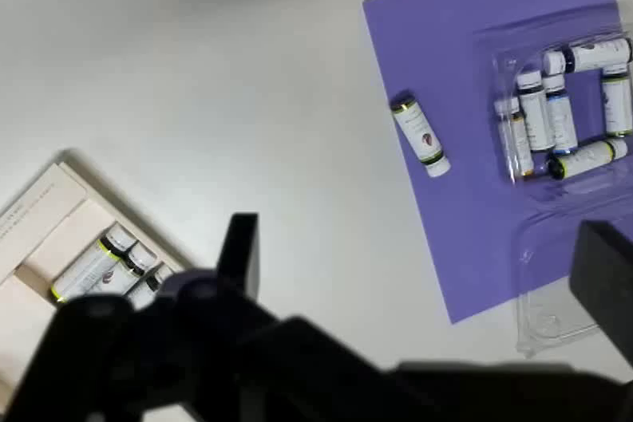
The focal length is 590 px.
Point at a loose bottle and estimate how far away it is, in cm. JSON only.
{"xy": [420, 133], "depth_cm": 53.2}
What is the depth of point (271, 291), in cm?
53.9
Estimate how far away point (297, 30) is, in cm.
51.2
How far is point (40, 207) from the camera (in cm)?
45.8
